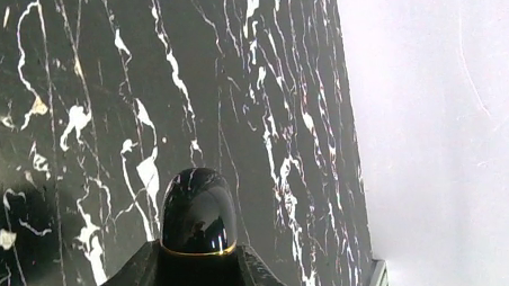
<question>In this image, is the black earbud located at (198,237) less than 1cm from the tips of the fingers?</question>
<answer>no</answer>
